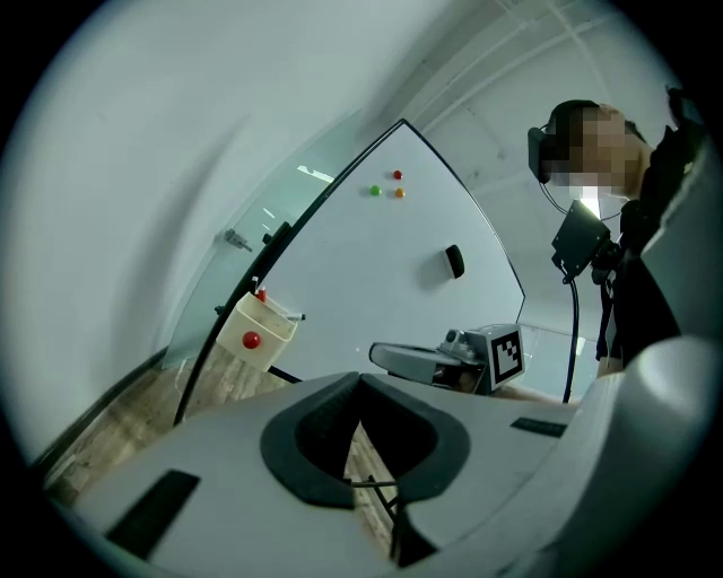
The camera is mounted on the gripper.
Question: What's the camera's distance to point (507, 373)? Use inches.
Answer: The camera is 5.7 in from point (507, 373).

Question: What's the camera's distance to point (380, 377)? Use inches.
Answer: The camera is 3.8 in from point (380, 377).

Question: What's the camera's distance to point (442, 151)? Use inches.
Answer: The camera is 74.5 in from point (442, 151).

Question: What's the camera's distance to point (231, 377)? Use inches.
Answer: The camera is 46.5 in from point (231, 377).

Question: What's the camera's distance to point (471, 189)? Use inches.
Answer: The camera is 82.3 in from point (471, 189).

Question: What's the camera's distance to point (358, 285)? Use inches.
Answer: The camera is 17.1 in from point (358, 285).

